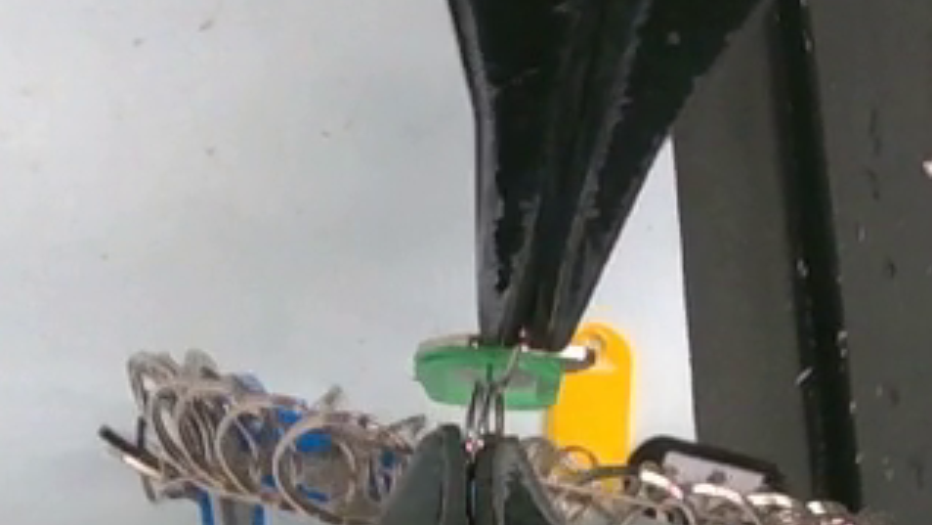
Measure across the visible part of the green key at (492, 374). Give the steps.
Actual span ≈ 2.0 cm
Endpoints: (413, 368), (562, 380)
Span in the image = sqrt((562 - 413)^2 + (380 - 368)^2) = 149 px
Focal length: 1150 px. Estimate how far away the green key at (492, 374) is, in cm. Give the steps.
Distance = focal length * actual span / span in the image = 1150 * 2.0 / 149 = 15.4 cm
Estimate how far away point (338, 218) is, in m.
0.330
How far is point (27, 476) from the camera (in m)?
0.313
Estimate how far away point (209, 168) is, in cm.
33.3
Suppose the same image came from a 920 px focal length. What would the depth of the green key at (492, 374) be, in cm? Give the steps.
Distance = focal length * actual span / span in the image = 920 * 2.0 / 149 = 12.3 cm
